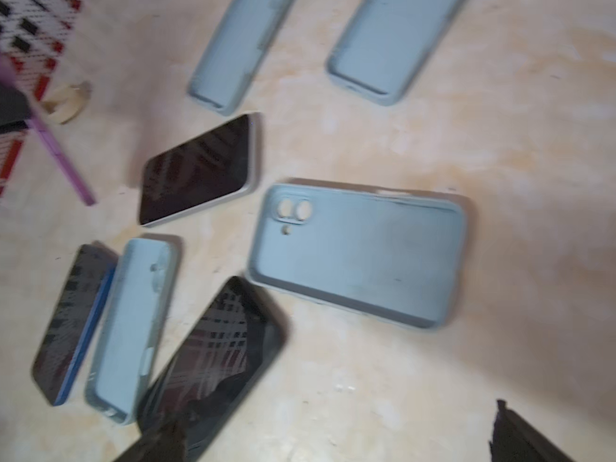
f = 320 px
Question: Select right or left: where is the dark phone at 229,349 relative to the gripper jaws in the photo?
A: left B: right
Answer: A

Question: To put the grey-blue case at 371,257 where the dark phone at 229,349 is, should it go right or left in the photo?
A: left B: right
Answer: A

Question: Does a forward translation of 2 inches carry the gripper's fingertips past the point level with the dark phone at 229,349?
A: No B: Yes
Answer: A

